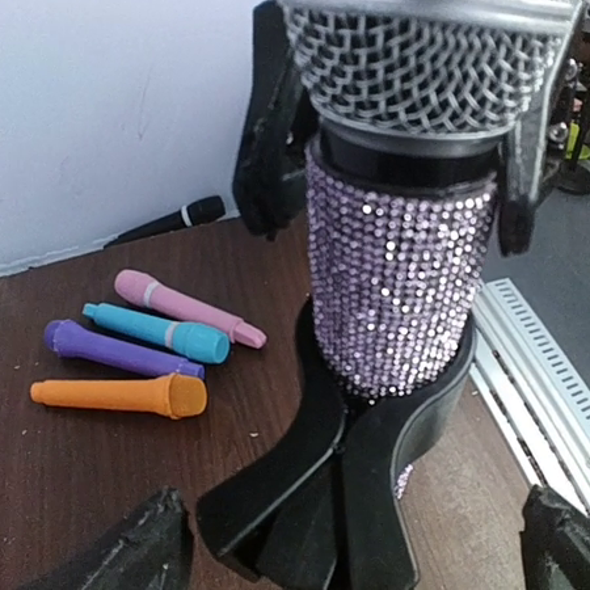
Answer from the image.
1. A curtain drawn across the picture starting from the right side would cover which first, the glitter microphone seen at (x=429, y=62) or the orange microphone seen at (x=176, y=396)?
The glitter microphone.
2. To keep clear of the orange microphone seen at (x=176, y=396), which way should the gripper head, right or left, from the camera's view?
Right.
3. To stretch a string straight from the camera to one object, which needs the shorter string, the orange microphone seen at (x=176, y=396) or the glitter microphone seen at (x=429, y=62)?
The glitter microphone.
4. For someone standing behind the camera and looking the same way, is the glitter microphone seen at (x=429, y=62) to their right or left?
Right.
